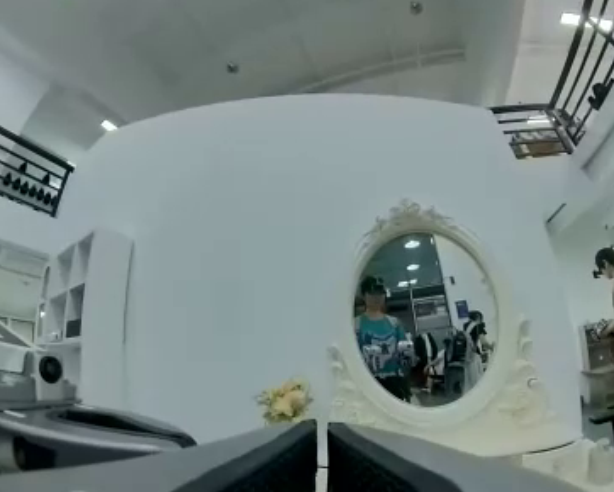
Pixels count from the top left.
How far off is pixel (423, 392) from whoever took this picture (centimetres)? Approximately 63.9 centimetres
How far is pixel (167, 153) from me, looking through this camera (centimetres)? Approximately 167.1 centimetres
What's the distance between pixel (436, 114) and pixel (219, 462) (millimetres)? Approximately 1245 millimetres
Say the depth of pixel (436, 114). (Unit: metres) Approximately 0.977 metres
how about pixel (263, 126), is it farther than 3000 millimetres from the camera No
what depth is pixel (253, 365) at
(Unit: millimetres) Approximately 874 millimetres
